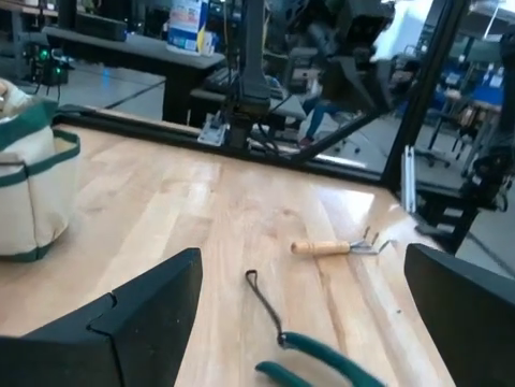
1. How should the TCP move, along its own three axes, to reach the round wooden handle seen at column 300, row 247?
In the end effector's frame, the offset from the fingertips to the round wooden handle seen at column 300, row 247 is 1.2 inches to the right, 6.2 inches down and 11.8 inches forward.
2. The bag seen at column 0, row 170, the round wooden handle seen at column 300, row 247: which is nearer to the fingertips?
Of the two candidates, the bag seen at column 0, row 170 and the round wooden handle seen at column 300, row 247, the one nearest the TCP is the bag.
